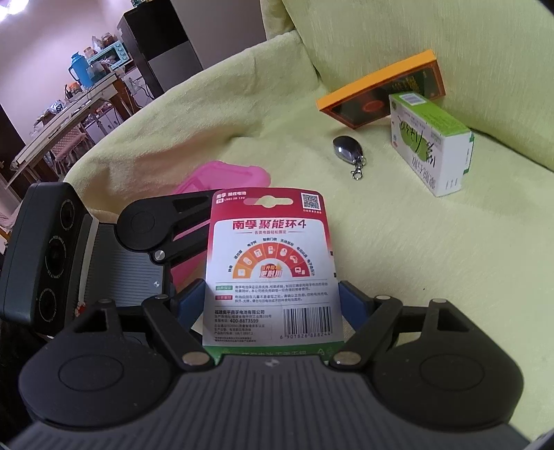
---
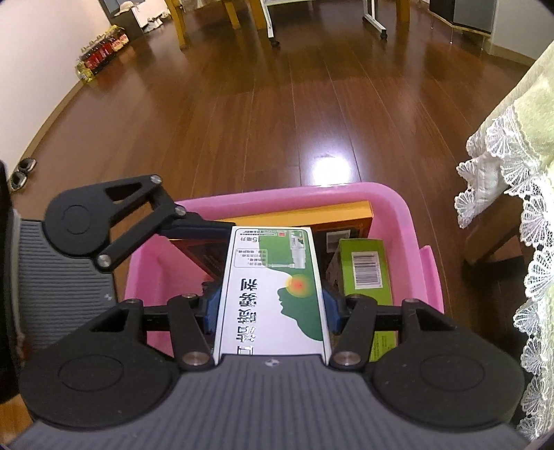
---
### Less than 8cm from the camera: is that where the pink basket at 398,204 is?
nope

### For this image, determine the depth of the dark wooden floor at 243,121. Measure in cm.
77.6cm

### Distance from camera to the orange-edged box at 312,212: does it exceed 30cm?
nope

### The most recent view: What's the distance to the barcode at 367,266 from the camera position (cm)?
19.2cm

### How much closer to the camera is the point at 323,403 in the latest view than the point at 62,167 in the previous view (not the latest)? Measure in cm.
194.5cm

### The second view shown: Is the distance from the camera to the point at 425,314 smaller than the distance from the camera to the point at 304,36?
yep

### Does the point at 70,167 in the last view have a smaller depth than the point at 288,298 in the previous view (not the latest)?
nope

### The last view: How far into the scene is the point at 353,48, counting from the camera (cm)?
93.8cm

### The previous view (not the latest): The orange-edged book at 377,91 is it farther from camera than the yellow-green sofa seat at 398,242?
yep

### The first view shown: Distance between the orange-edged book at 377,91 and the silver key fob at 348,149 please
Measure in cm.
9.0cm

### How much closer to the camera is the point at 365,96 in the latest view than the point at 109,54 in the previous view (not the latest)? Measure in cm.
126.3cm

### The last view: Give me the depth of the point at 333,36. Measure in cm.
103.8cm

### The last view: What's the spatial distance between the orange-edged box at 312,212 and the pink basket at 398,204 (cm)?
6.8cm

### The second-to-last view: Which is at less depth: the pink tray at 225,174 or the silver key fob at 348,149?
the silver key fob

